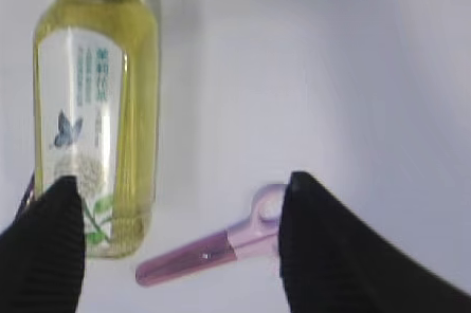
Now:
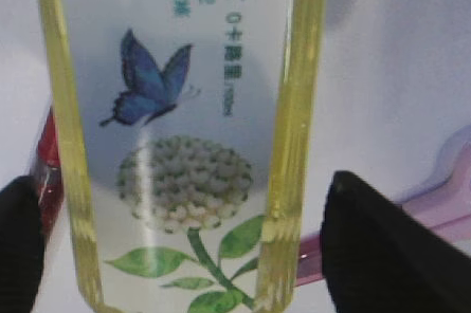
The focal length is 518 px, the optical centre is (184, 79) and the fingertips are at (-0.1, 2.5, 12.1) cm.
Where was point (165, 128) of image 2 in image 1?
[72, 150]
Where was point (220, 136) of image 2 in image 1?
[94, 155]
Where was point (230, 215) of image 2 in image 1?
[98, 192]
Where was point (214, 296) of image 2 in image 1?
[92, 234]
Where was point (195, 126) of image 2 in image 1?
[84, 150]
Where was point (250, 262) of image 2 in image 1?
[107, 217]
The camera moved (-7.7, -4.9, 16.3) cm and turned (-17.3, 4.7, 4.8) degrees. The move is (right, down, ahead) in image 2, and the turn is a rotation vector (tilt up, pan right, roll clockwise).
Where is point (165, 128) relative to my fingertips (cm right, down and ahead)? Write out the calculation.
Match in image 1: (72, 150)
Lens distortion: small
Without the rotation = (72, 150) rotated by (17.3, -4.7, -4.8) degrees = (26, 4)
Disparity in x = 26 - 165 = -139 px
Pixels from centre = 26 - 184 = -158 px
Depth = (focal length * move right - pixels from centre * move ahead) / disparity = (518 * (-7.7) - (-158) * 16.3) / (-139) = (-3988.6 - (-2575.4)) / (-139) = -1413.2 / (-139) = 10.2 cm
Right of the camera = (x - centre x) * depth / focal length = (165 - 184) * 10.2 / 518 = -0.4 cm
Down from the camera = (y - centre y) * depth / focal length = (128 - 79) * 10.2 / 518 = 1.0 cm
Offset = (right, down, depth) - fingertips = (-0.4, 1.0, 10.2) - (-0.1, 2.5, 12.1) = (-0.3, -1.5, -1.9) cm
Is that point where the fingertips would close? no
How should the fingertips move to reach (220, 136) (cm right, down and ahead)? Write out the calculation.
Match in image 1: (94, 155)
Lens distortion: small
Without the rotation = (94, 155) rotated by (17.3, -4.7, -4.8) degrees = (49, 7)
Disparity in x = 49 - 220 = -171 px
Pixels from centre = 49 - 184 = -135 px
Depth = (focal length * move right - pixels from centre * move ahead) / disparity = (518 * (-7.7) - (-135) * 16.3) / (-171) = (-3988.6 - (-2200.5)) / (-171) = -1788.1 / (-171) = 10.5 cm
Right of the camera = (x - centre x) * depth / focal length = (220 - 184) * 10.5 / 518 = 0.7 cm
Down from the camera = (y - centre y) * depth / focal length = (136 - 79) * 10.5 / 518 = 1.2 cm
Offset = (right, down, depth) - fingertips = (0.7, 1.2, 10.5) - (-0.1, 2.5, 12.1) = (0.8, -1.3, -1.6) cm
Is that point where the fingertips would close? no
